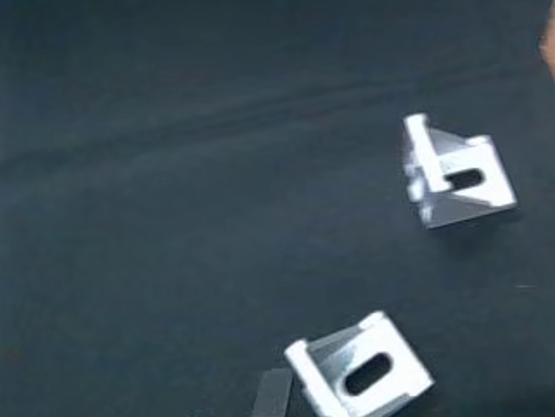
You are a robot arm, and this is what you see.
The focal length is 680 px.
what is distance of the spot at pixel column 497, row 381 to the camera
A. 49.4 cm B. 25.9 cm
B
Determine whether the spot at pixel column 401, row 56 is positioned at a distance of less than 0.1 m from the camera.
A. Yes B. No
B
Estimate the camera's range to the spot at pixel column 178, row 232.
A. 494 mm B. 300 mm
B
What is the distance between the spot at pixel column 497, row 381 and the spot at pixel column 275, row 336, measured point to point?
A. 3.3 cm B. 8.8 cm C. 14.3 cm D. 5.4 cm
B
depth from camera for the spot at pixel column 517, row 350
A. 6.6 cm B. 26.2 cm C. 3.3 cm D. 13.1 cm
B
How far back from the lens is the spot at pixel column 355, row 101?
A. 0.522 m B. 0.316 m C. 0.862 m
B
